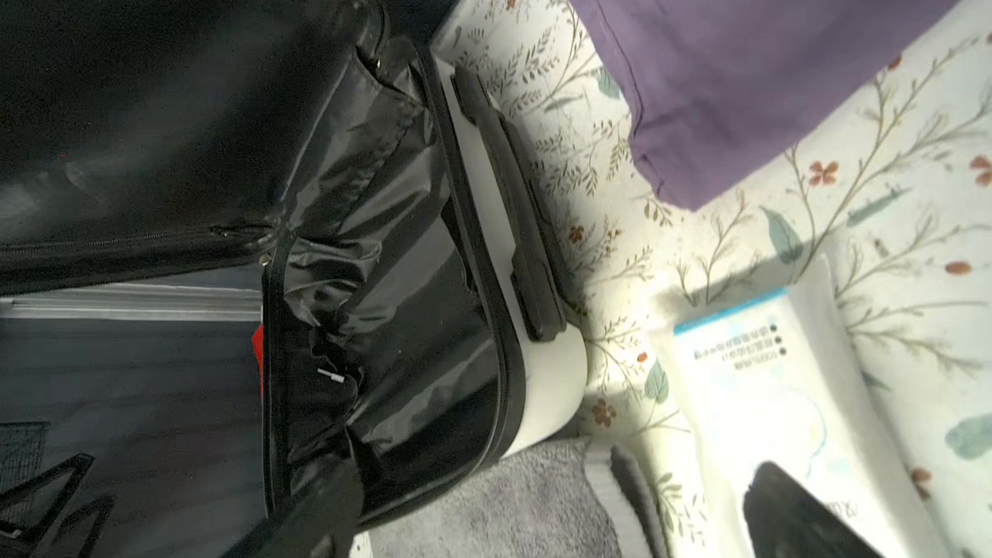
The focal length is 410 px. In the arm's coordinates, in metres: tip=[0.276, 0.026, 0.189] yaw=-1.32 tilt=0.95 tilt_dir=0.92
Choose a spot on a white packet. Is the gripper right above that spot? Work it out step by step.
White packet: pixel (758, 363)
Where the gripper would land: (739, 415)
Offset right in the picture ≈ 0.010 m
Offset up in the picture ≈ 0.023 m
Picture right, in the arm's axes = (cos(yaw), sin(yaw)) = (cos(-1.32), sin(-1.32)) = (0.248, -0.969)
Picture up, in the arm's axes = (-sin(yaw), cos(yaw)) = (0.969, 0.248)
Move = offset right · picture right + offset up · picture up = 0.010 · (0.248, -0.969) + 0.023 · (0.969, 0.248) = (0.025, -0.004) m
Goal = tip + move = (0.276, 0.026) + (0.025, -0.004) = (0.301, 0.022) m
Length of the move = √(0.025² + (-0.004)²) = 0.025 m
Lined up (within 0.02 m)? 0.025 ≥ 0.02, so no
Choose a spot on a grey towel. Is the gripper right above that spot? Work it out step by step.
Grey towel: pixel (540, 543)
Where the gripper would land: (739, 415)
Offset right in the picture ≈ -0.143 m
Offset up in the picture ≈ -0.089 m
Picture right, in the arm's axes = (cos(yaw), sin(yaw)) = (cos(-1.32), sin(-1.32)) = (0.248, -0.969)
Picture up, in the arm's axes = (-sin(yaw), cos(yaw)) = (0.969, 0.248)
Move = offset right · picture right + offset up · picture up = -0.143 · (0.248, -0.969) + (-0.089) · (0.969, 0.248) = (-0.122, 0.116) m
Goal = tip + move = (0.276, 0.026) + (-0.122, 0.116) = (0.154, 0.142) m
Length of the move = √((-0.122)² + 0.116²) = 0.168 m
Lined up (within 0.02 m)? 0.168 ≥ 0.02, so no
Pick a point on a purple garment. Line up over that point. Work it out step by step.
Purple garment: pixel (746, 5)
Where the gripper would land: (739, 415)
Offset right in the picture ≈ 0.023 m
Offset up in the picture ≈ 0.213 m
Picture right, in the arm's axes = (cos(yaw), sin(yaw)) = (cos(-1.32), sin(-1.32)) = (0.248, -0.969)
Picture up, in the arm's axes = (-sin(yaw), cos(yaw)) = (0.969, 0.248)
Move = offset right · picture right + offset up · picture up = 0.023 · (0.248, -0.969) + 0.213 · (0.969, 0.248) = (0.212, 0.031) m
Goal = tip + move = (0.276, 0.026) + (0.212, 0.031) = (0.488, 0.057) m
Length of the move = √(0.212² + 0.031²) = 0.214 m
Already lined up (within 0.02 m)? 0.214 ≥ 0.02, so no
